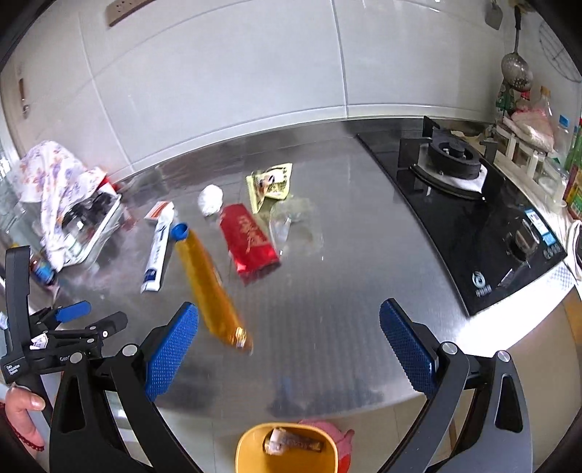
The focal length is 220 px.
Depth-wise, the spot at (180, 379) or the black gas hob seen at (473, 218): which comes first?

the spot at (180, 379)

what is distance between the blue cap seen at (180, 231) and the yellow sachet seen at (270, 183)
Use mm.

approximately 171mm

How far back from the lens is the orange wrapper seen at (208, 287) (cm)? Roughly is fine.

approximately 25cm

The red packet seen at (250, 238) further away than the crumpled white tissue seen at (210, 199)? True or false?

false

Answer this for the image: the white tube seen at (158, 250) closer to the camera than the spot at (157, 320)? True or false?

false

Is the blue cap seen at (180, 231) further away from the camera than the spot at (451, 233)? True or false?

true

